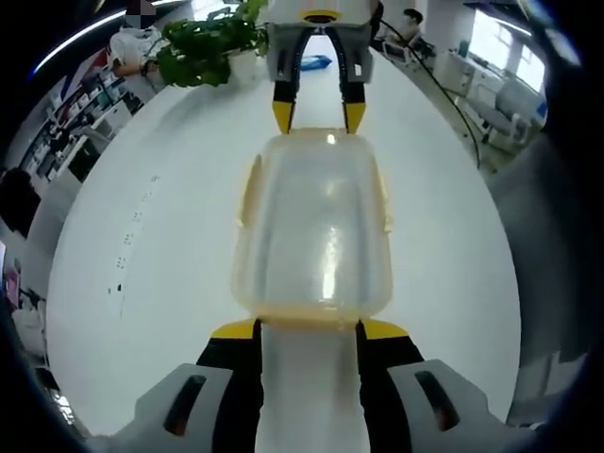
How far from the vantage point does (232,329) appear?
8.8 cm

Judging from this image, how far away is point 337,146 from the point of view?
10.27 inches

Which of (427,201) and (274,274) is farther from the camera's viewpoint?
(427,201)

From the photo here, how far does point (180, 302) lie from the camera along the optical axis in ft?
0.597

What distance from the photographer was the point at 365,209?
215mm

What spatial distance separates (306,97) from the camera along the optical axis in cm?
37.6

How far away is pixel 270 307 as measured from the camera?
17.4 cm

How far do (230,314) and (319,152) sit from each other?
0.741 ft

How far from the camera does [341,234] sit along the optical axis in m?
0.204

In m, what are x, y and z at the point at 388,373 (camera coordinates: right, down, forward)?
(0.029, 0.053, 0.054)

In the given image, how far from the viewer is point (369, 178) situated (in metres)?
0.233

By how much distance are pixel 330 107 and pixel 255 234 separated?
30.1 centimetres

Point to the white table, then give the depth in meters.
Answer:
(142, 236), 0.228 meters

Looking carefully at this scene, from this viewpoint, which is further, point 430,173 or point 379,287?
point 430,173

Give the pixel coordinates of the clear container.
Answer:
(313,230)

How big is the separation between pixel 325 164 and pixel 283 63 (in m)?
0.137

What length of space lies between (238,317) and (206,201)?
0.528 feet

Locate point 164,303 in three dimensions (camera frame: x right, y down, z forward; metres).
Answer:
(-0.171, 0.092, 0.180)

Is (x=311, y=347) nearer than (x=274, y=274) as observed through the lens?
Yes
